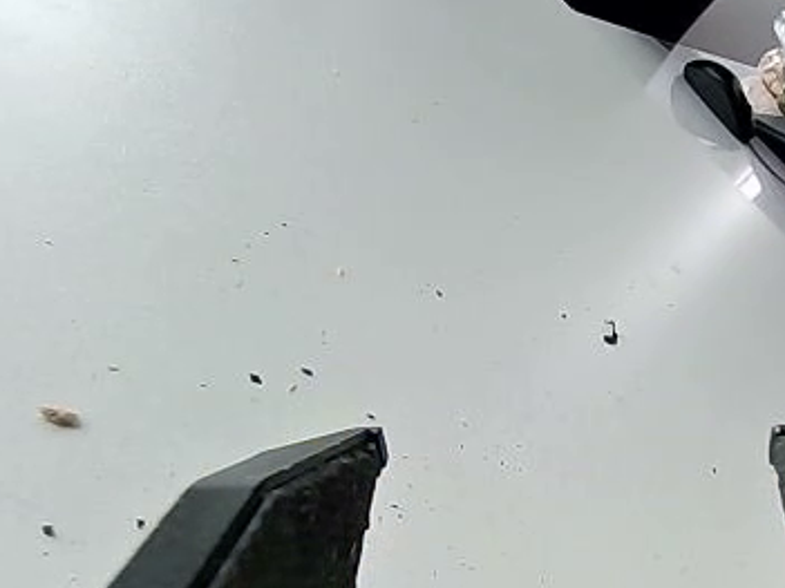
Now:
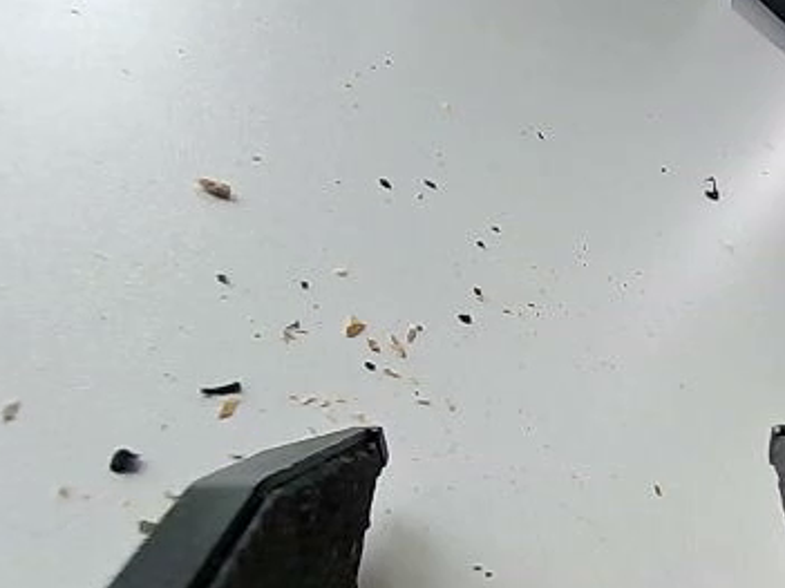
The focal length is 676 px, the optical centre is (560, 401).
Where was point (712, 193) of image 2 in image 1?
[609, 331]
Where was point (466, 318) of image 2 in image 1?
hidden
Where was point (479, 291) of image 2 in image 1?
hidden
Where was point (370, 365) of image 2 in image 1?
out of view
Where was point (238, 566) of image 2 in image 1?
on the gripper
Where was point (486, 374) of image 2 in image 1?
out of view
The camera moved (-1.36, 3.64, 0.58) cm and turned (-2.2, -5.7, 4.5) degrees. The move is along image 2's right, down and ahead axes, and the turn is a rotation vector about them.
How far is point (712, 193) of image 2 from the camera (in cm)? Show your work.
Match in image 1: (609, 331)
Lens distortion: small
Corrected for the turn = (609, 331) rotated by (2.2, 5.7, -4.5) degrees = (671, 297)
Disparity in y = 297 - 193 = 104 px
Pixels from centre = 297 - 401 = -104 px
Depth = (focal length * move down - pixels from centre * move ahead) / disparity = (676 * 3.64 - (-104) * 0.58) / 104 = (2460.64 - (-60.32)) / 104 = 2520.96 / 104 = 24.2 cm
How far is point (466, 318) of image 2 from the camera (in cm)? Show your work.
Match in image 1: hidden, so can't triangulate
Depth ~ 13.3 cm
